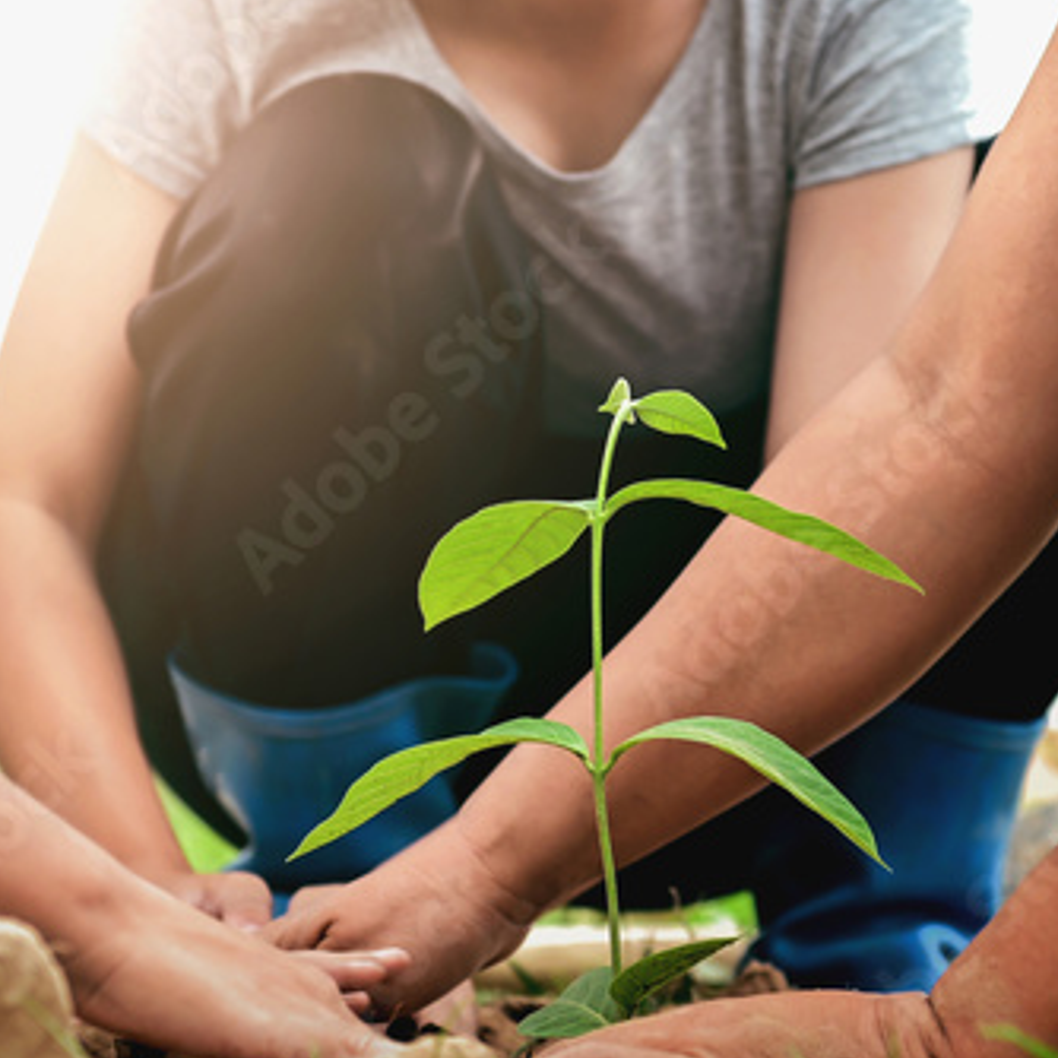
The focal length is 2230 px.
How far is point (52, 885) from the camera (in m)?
0.920
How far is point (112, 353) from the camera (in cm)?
138.1
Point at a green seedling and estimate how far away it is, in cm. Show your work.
Position in the image: (533, 549)
Endpoints: (559, 1037), (622, 378)
Apparent size = sqrt((622 - 559)^2 + (1037 - 378)^2) = 662 px
Real size: about 24.9 cm
Depth = focal length * real size / apparent size = 2230 * 24.9 / 662 = 83.9 cm
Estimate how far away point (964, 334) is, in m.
0.967
